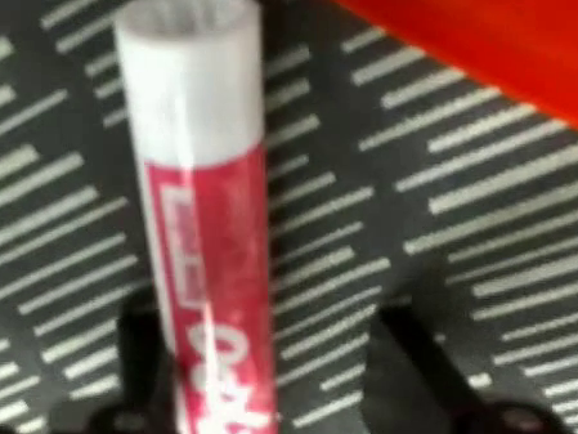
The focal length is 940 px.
Does the marker near (218, 281) lie beyond 6.1 cm of the camera?
A. No
B. Yes
Answer: B. Yes
Which is at a greater distance from the camera, the point at (220, 27) or the point at (397, 377)?
A. the point at (220, 27)
B. the point at (397, 377)
Answer: B. the point at (397, 377)
What distance separates the point at (478, 164) from the camera?
A. 14 cm
B. 25 cm
C. 46 cm
D. 8 cm
Answer: A. 14 cm
Assess if the point at (277, 386) is at a larger distance from the camera than the point at (166, 204).
A. No
B. Yes
Answer: B. Yes
From where this photo was taken, how far away is the point at (218, 303)?
A. 7 cm
B. 29 cm
C. 14 cm
D. 61 cm
Answer: C. 14 cm
Is the point at (534, 45) less than 20 cm from the camera?
A. No
B. Yes
Answer: B. Yes
How far do you reckon the marker near (218, 281) is from the point at (534, 45)?
A. 9 cm
B. 5 cm
Answer: B. 5 cm
